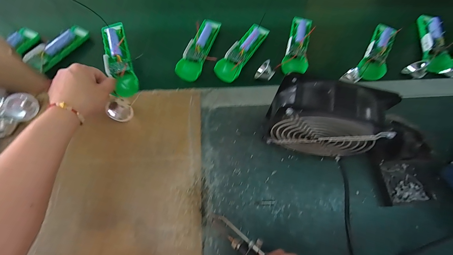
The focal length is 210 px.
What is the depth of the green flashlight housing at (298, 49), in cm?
44.6
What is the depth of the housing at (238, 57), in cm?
44.8
